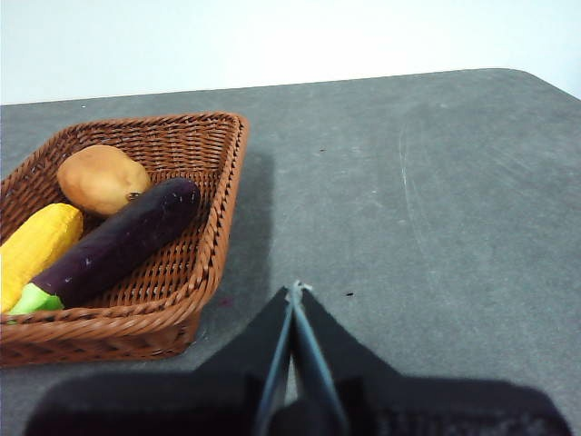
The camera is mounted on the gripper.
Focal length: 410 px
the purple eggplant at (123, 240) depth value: 0.283 meters.
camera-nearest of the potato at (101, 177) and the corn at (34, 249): The corn.
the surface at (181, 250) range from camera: 0.331 meters.
